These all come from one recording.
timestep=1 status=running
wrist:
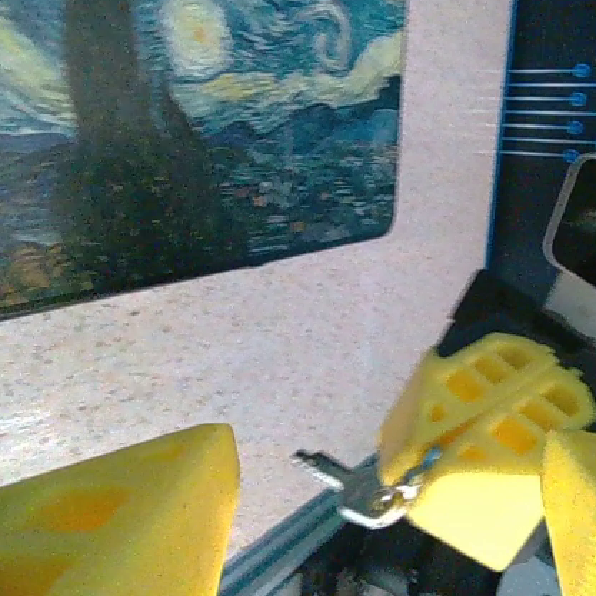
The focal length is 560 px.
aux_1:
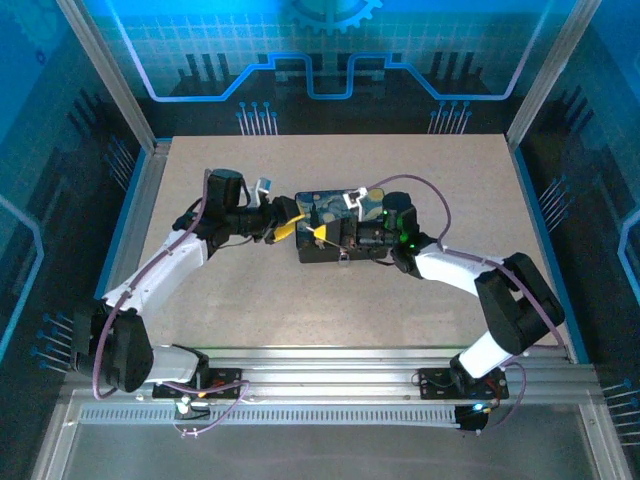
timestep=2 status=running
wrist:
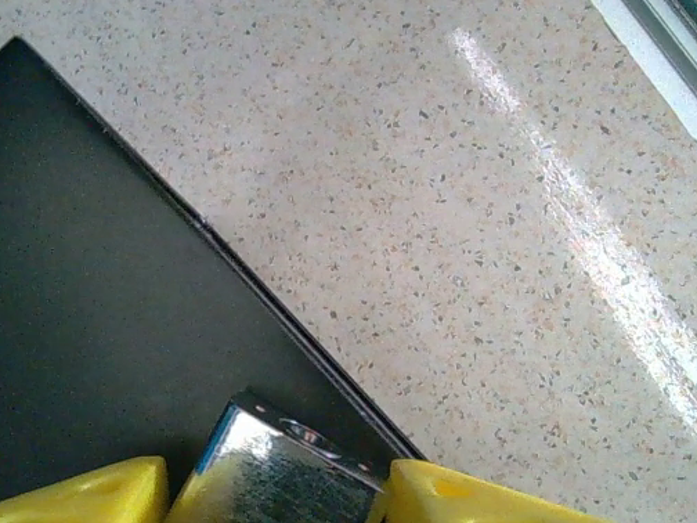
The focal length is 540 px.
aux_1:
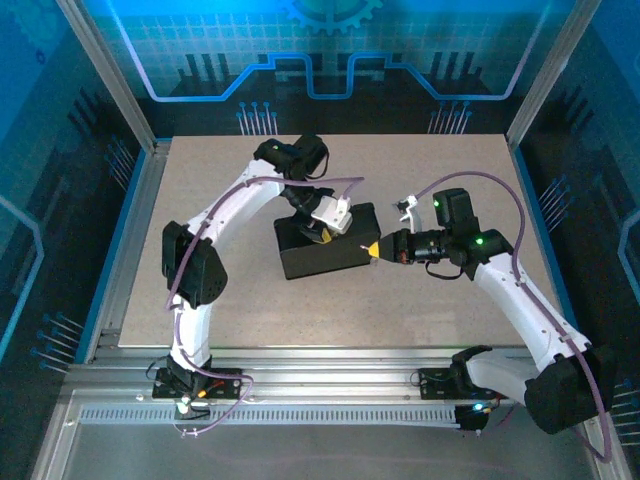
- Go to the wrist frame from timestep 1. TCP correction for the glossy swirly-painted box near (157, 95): left by 0.079 m, then up by 0.035 m
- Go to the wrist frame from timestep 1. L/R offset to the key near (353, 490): left by 0.009 m
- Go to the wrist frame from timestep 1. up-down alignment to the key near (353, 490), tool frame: down by 0.047 m
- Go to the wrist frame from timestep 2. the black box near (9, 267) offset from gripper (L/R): left by 0.054 m
